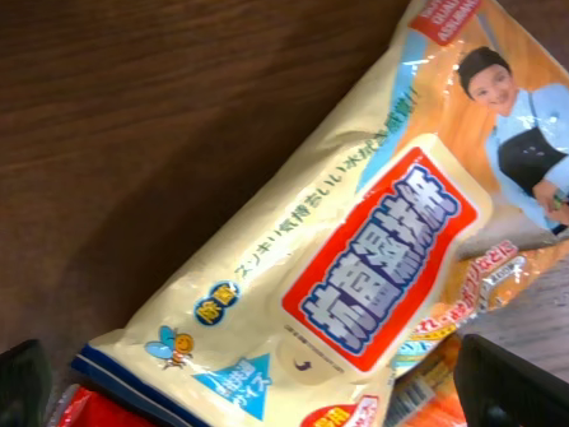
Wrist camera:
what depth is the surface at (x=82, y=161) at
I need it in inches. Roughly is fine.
It's about 7in away.
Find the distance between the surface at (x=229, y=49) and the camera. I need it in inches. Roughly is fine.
Approximately 7in.
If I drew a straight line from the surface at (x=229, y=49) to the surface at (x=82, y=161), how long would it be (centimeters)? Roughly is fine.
I get 8cm.
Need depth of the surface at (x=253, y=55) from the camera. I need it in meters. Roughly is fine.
Its depth is about 0.17m.
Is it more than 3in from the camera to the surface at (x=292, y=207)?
Yes.
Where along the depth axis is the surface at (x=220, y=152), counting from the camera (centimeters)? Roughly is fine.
It's 18cm away.
